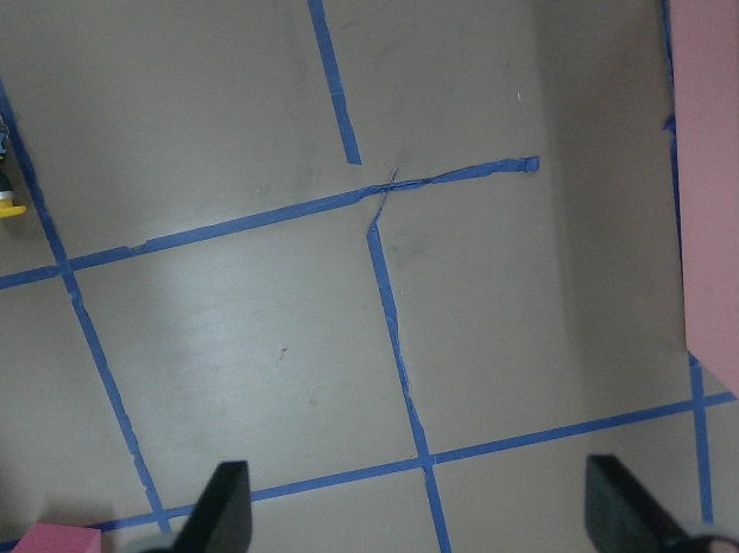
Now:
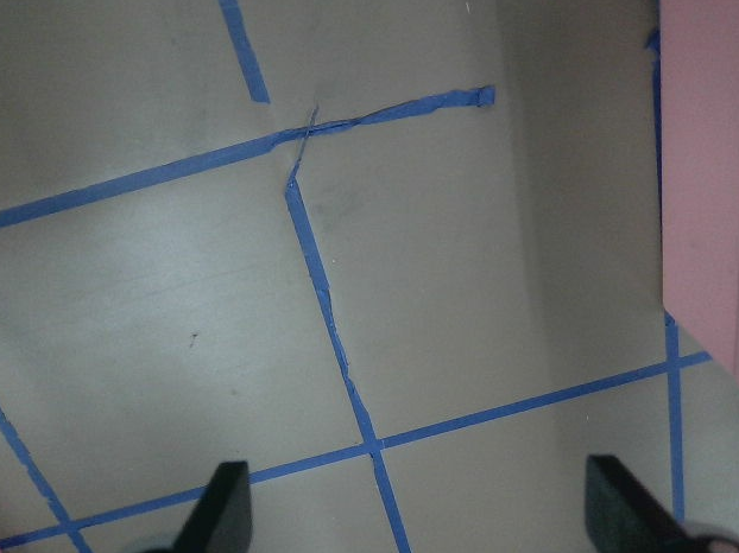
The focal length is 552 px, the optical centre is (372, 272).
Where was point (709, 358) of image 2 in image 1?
[733, 399]
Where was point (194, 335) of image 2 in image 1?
[284, 349]
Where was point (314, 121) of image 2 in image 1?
[394, 180]
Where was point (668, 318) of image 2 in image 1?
[692, 359]
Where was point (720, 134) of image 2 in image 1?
[723, 198]
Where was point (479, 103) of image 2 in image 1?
[526, 170]
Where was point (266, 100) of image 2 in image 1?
[359, 162]
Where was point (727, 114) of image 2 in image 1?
[727, 181]
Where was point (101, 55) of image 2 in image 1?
[239, 126]
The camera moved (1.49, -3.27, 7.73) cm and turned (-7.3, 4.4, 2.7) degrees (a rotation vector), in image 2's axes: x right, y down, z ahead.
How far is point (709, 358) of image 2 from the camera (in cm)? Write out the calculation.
In image 1: (733, 399)
Lens distortion: small
Corrected for the turn = (733, 399) rotated by (7.3, -4.4, -2.7) degrees = (673, 308)
Disparity in y = 308 − 358 = -50 px
Pixels from centre = 308 − 272 = 36 px
Depth = (focal length × move down − pixels from centre × move ahead) / disparity = (552 × (-3.27) − 36 × 7.73) / (-50) = (-1805.04 − 278.28) / (-50) = -2083.32 / (-50) = 41.7 cm
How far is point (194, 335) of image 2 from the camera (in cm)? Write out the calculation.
In image 1: (284, 349)
Lens distortion: small
Corrected for the turn = (284, 349) rotated by (7.3, -4.4, -2.7) degrees = (243, 284)
Disparity in y = 284 − 335 = -51 px
Pixels from centre = 284 − 272 = 12 px
Depth = (focal length × move down − pixels from centre × move ahead) / disparity = (552 × (-3.27) − 12 × 7.73) / (-51) = (-1805.04 − 92.76) / (-51) = -1897.8 / (-51) = 37.2 cm
